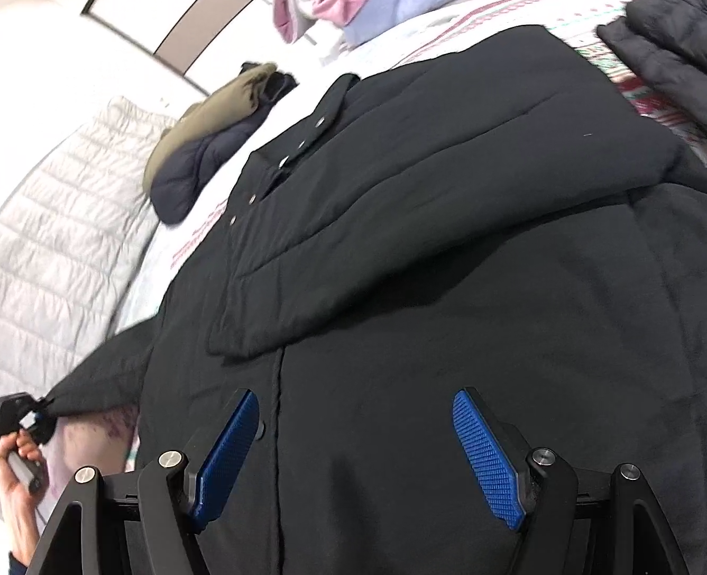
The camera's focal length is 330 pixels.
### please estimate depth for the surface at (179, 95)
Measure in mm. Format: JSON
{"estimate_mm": 1460}

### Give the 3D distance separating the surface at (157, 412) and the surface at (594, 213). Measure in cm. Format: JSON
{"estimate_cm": 43.2}

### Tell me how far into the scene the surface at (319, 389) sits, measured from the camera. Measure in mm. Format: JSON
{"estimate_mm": 182}

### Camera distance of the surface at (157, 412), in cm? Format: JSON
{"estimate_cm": 31.6}

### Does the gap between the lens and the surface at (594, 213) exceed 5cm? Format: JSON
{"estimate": true}

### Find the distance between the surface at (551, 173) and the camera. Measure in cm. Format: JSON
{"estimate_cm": 12.6}

